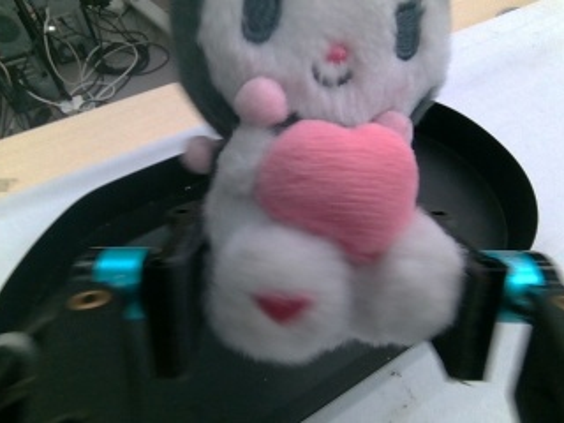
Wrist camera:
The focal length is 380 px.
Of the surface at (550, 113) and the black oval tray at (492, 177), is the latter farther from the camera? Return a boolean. false
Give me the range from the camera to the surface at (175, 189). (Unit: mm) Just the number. 240
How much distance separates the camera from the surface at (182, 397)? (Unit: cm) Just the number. 17.8
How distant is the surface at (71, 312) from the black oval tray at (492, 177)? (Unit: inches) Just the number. 10.0
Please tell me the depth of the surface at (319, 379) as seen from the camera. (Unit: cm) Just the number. 18.4
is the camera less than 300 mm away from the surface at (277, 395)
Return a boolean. true
